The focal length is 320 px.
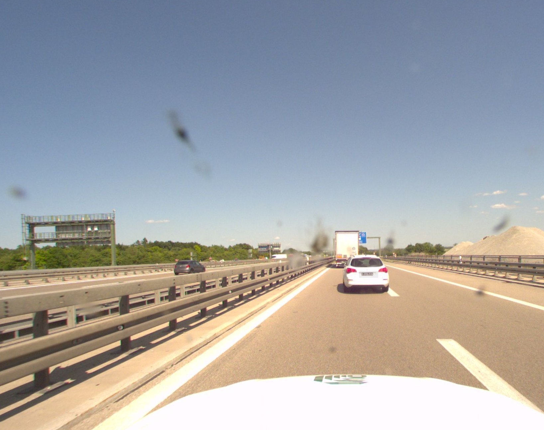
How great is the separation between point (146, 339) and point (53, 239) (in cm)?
6839

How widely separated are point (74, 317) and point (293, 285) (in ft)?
31.0

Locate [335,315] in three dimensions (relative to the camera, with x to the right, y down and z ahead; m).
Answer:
(1.56, 2.41, 7.50)

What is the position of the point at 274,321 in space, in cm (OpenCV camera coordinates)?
(10, 240, 729)

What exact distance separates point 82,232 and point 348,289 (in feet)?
211

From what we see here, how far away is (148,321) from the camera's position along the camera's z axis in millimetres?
5068

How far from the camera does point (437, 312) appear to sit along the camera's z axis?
24.1ft

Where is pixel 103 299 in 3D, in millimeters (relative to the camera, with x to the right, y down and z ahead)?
(-2125, 1110, 4622)

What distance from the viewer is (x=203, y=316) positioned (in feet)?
25.7

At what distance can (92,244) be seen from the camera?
2532 inches

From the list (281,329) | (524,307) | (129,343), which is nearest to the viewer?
(129,343)

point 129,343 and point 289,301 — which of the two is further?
point 289,301

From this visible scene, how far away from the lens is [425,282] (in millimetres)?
15048

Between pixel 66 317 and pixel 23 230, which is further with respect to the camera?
pixel 23 230

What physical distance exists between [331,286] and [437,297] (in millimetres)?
5417

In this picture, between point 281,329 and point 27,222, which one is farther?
point 27,222

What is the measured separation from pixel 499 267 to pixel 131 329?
60.1 ft

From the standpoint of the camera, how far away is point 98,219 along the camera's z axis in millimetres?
64386

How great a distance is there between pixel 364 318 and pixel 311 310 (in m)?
1.77

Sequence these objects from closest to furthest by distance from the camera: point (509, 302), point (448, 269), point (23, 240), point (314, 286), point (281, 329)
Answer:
point (281, 329)
point (509, 302)
point (314, 286)
point (448, 269)
point (23, 240)

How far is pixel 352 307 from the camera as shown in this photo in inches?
340

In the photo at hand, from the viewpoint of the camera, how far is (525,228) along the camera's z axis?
224 feet

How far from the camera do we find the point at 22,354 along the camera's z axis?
334 cm
